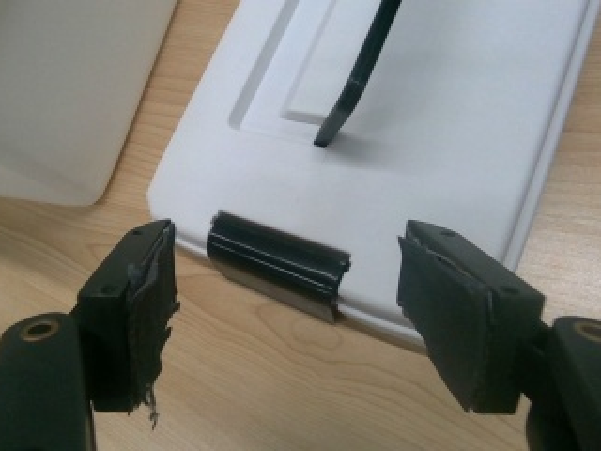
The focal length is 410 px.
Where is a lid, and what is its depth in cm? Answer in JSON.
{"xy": [457, 121], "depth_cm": 17.4}
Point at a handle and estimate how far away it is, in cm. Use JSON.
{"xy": [359, 76], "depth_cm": 15.3}
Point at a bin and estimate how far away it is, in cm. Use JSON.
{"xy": [32, 93], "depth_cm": 21.7}
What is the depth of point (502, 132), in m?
0.166
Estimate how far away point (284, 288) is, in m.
0.184
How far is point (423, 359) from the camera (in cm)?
17.4
